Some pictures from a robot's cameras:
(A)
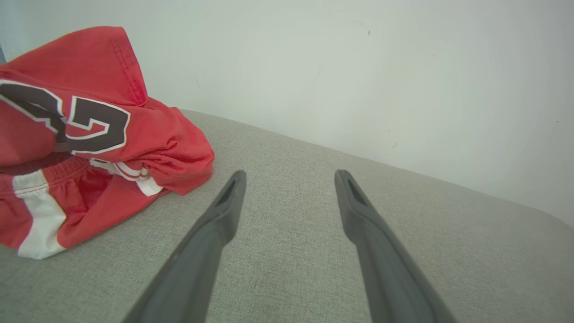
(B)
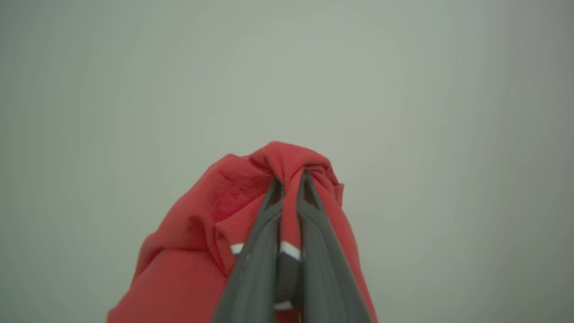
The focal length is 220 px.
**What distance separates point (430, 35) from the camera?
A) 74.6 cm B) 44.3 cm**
B

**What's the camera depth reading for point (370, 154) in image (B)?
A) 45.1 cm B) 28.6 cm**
A

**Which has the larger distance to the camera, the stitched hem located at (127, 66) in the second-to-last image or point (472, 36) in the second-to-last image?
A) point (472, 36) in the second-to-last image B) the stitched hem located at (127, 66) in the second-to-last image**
A

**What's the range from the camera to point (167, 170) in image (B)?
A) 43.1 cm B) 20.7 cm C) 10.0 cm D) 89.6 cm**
A

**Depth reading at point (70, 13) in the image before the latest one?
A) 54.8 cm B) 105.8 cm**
A

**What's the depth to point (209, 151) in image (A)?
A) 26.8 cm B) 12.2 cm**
A

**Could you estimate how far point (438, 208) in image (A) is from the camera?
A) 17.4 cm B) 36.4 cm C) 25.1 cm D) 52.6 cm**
B

